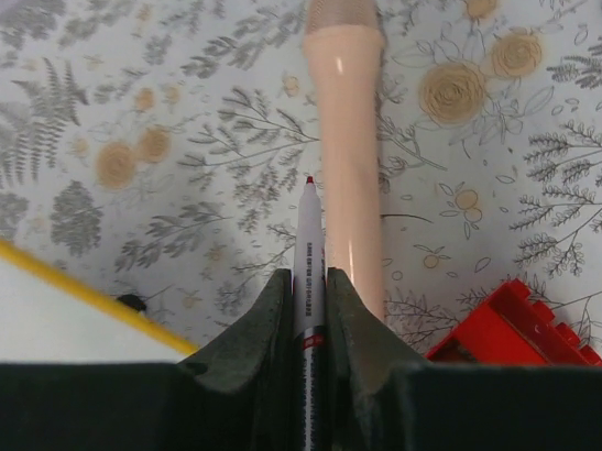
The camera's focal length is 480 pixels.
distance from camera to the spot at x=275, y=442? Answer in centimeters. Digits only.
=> 8.1
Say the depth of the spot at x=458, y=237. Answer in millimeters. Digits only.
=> 281
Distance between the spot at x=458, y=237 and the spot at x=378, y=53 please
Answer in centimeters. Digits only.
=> 11.8
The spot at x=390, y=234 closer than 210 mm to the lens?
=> No
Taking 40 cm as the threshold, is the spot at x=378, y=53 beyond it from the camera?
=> No
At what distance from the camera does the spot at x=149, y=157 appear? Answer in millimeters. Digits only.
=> 372
